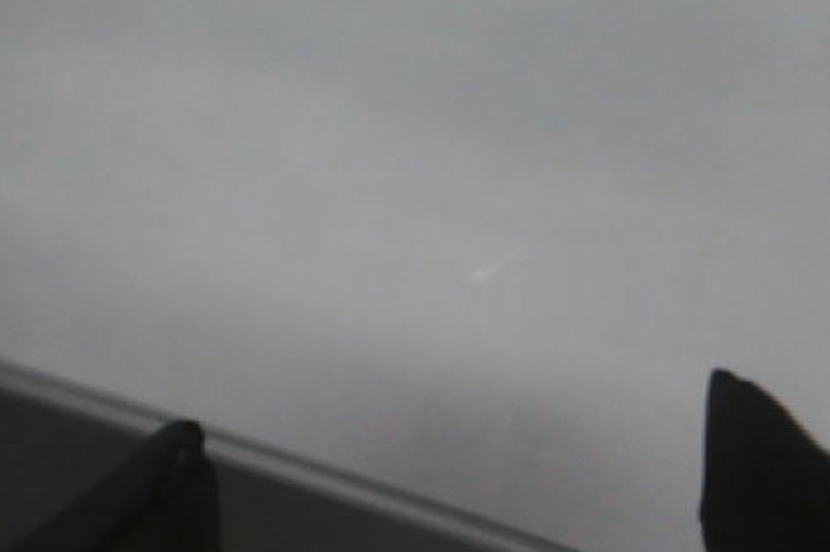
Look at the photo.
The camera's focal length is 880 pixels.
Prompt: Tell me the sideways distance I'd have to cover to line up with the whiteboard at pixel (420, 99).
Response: Left by 1.4 cm

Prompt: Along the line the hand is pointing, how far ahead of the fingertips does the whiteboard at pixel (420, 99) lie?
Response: Approx. 20.4 cm

